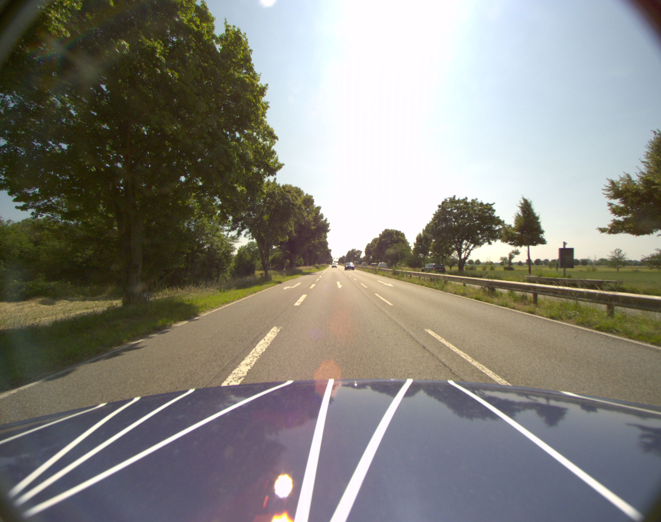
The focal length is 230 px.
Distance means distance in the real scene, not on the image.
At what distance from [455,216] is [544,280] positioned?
872 inches

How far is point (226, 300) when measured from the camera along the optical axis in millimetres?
10706

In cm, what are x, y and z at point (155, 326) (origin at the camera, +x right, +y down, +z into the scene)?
(-468, 166, 615)

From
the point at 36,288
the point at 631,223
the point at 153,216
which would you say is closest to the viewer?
the point at 153,216

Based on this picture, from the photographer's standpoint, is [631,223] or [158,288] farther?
[631,223]

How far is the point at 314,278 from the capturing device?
2486 centimetres

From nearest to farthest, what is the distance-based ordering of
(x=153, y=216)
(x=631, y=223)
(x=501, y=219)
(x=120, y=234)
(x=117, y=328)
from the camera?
(x=117, y=328) < (x=153, y=216) < (x=120, y=234) < (x=631, y=223) < (x=501, y=219)

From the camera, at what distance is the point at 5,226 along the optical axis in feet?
70.6

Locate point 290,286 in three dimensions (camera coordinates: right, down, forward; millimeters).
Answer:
(-3110, 1696, 17430)

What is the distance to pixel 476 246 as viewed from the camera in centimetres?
3879

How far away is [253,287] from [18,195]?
11008 mm

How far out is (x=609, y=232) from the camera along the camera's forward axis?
16.6 meters

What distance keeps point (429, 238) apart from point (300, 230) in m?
21.2

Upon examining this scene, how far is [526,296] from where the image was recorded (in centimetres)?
761

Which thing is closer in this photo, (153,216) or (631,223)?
(153,216)

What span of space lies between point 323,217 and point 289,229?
49.5 feet

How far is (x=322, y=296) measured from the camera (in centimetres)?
1159

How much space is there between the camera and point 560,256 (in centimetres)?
1675

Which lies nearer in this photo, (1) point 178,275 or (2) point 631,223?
(2) point 631,223

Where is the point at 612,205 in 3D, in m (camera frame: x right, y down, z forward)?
(21.60, -4.44, 17.85)

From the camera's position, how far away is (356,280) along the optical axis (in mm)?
20921

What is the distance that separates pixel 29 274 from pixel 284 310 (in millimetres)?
27134

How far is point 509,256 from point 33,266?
9594cm
